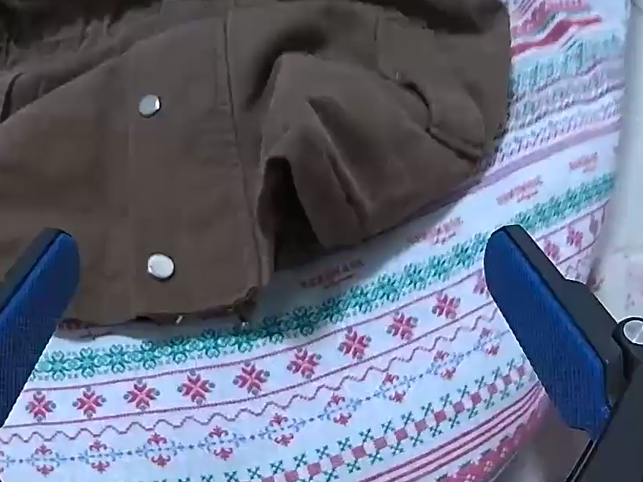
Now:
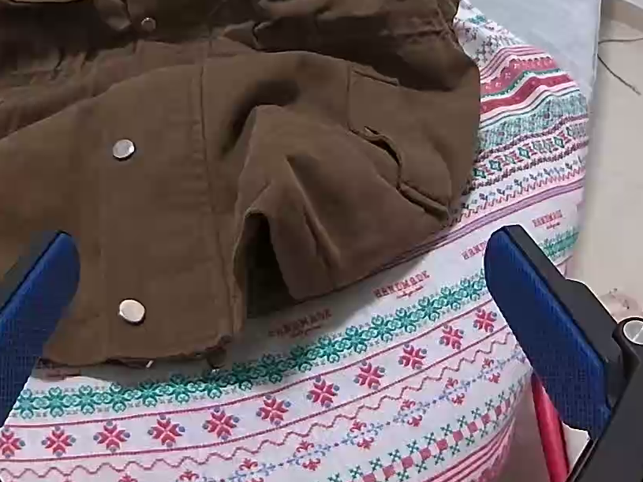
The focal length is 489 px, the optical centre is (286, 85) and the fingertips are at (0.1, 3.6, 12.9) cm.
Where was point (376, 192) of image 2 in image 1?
[406, 136]
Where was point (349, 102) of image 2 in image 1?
[378, 47]
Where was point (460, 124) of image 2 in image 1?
[491, 66]
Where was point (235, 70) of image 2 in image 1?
[259, 21]
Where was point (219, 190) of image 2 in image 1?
[247, 141]
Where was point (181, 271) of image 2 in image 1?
[209, 225]
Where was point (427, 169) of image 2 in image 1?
[458, 112]
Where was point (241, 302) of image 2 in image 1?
[267, 253]
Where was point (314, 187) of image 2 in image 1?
[340, 133]
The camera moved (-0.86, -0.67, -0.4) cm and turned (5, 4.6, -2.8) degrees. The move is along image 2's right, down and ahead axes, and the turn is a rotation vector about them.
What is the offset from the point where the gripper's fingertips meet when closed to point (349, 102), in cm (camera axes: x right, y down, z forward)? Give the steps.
Match in image 1: (378, 47)
Lens distortion: too large to triangulate
Depth ≈ 35.3 cm
Right of the camera = (x − centre x) × depth ÷ focal length = (349 − 286) × 35.3 ÷ 489 = 4.5 cm
Down from the camera = (y − centre y) × depth ÷ focal length = (102 − 85) × 35.3 ÷ 489 = 1.2 cm
Offset = (right, down, depth) − fingertips = (4.5, 1.2, 35.3) − (0.1, 3.6, 12.9) = (4.4, -2.4, 22.4) cm
Would closing now pinch that exact spot? no
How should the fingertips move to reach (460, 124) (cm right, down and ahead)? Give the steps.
Match in image 1: (491, 66)
Lens distortion: too large to triangulate
Depth ≈ 35.6 cm
Right of the camera ≈ 13.3 cm
Down from the camera ≈ 2.9 cm
Offset = (right, down, depth) − fingertips = (13.3, 2.9, 35.6) − (0.1, 3.6, 12.9) = (13.2, -0.7, 22.7) cm
Would closing now pinch that exact spot? no
